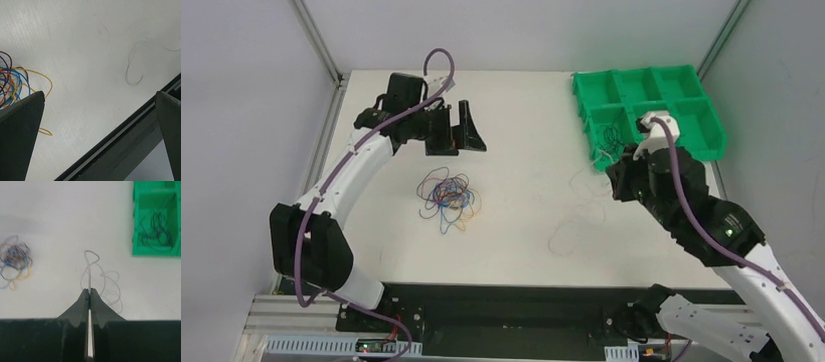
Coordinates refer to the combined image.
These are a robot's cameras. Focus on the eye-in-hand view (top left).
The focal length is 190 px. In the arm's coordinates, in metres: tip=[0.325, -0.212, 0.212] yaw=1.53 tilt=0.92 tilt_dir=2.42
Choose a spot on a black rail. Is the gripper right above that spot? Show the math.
Black rail: pixel (139, 128)
Where the gripper would land: (21, 63)
Error right in the picture ≈ 0.289 m
Error up in the picture ≈ -0.209 m
Picture right, in the arm's axes = (cos(yaw), sin(yaw)) = (cos(1.53), sin(1.53)) = (0.041, 0.999)
Picture up, in the arm's axes = (-sin(yaw), cos(yaw)) = (-0.999, 0.041)
Move = error right × picture right + error up × picture up = 0.289 × (0.041, 0.999) + (-0.209) × (-0.999, 0.041) = (0.221, 0.280) m
Goal = tip + move = (0.325, -0.212) + (0.221, 0.280) = (0.546, 0.068) m
Distance to move = √(0.221² + 0.280²) = 0.357 m
Lined up (within 0.02 m)? 0.357 ≥ 0.02, so no
